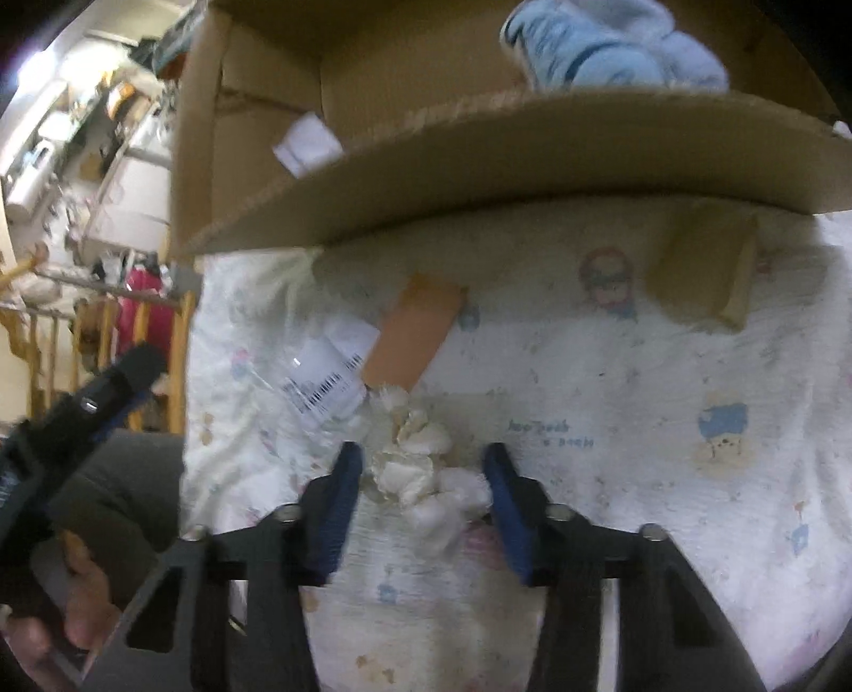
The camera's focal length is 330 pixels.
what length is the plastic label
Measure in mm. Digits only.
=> 56
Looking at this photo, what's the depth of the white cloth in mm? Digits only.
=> 138
